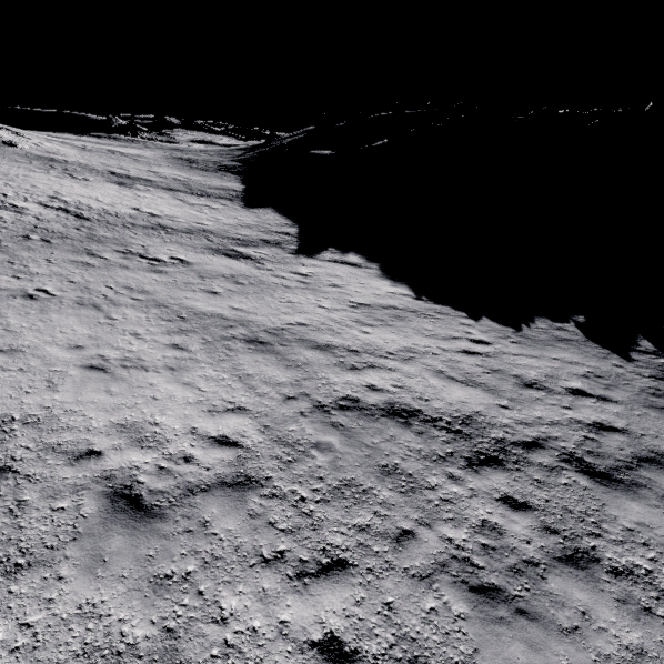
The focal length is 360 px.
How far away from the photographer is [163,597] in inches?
191

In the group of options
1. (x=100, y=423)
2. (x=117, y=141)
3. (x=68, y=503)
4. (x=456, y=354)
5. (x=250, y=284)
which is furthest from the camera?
(x=117, y=141)

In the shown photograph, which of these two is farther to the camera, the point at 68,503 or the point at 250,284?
the point at 250,284

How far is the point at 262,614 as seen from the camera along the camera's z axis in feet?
15.9

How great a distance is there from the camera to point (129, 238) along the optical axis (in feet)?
61.0

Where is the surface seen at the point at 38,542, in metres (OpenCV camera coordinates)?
(-4.23, 3.03, 5.23)

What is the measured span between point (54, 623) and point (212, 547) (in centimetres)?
191

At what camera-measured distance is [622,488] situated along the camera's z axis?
7256 mm

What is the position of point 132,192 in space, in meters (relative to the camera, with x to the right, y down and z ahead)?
(-16.05, -11.24, 28.85)

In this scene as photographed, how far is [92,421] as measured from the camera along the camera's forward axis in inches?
291

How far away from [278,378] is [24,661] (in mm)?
6408

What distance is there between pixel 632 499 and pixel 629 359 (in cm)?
687

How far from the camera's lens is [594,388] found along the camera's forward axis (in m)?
10.4

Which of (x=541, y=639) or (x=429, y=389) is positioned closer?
(x=541, y=639)

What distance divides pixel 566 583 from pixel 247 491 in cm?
539

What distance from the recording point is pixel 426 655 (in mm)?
4634

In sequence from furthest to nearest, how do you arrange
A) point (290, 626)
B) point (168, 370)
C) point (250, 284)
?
point (250, 284)
point (168, 370)
point (290, 626)

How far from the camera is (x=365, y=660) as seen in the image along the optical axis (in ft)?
14.9

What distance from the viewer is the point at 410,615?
501cm

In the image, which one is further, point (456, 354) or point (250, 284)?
point (250, 284)

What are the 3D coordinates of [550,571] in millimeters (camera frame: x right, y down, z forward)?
(3496, 3830, 5657)

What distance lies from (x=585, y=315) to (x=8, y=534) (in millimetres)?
18716

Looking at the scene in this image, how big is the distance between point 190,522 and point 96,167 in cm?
4273
